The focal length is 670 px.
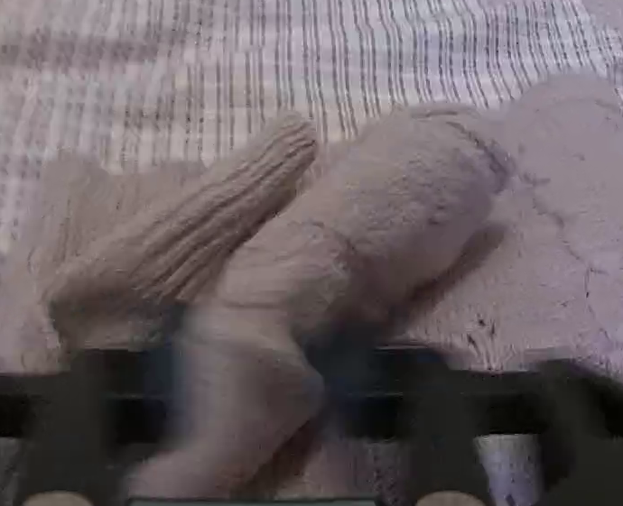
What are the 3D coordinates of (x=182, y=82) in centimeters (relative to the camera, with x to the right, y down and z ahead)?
(-5.5, -7.3, 27.5)

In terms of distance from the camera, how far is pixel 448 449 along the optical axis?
78mm

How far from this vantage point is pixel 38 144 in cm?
24.7

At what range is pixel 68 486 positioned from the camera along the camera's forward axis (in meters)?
0.068

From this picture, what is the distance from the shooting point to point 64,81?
0.271m

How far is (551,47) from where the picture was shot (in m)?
0.304

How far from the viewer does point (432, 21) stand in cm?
30.8

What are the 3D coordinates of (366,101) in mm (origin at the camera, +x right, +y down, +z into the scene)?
(23, -62, 271)

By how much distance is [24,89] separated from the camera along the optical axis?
265 millimetres

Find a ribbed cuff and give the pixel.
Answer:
(207, 219)

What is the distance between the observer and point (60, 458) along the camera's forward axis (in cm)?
7.2

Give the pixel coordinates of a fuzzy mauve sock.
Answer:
(334, 219)
